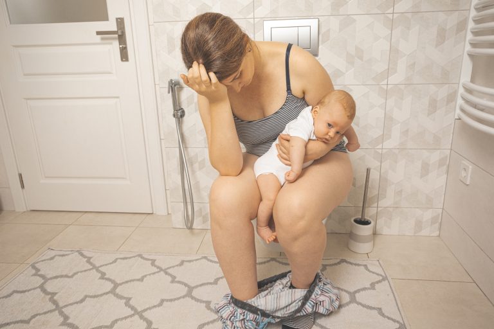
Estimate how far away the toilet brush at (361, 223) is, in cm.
159.4
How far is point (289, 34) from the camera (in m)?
1.52
